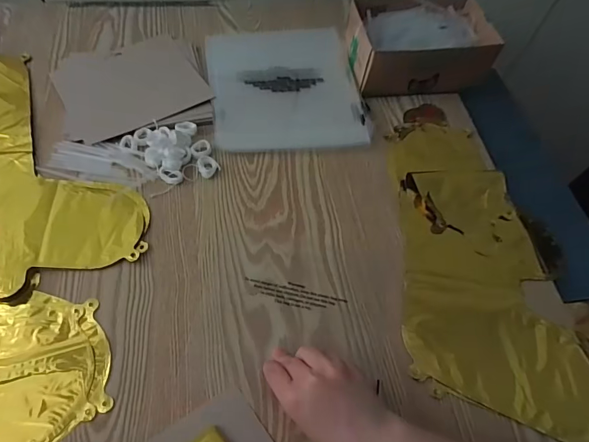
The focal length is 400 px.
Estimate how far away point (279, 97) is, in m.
0.568
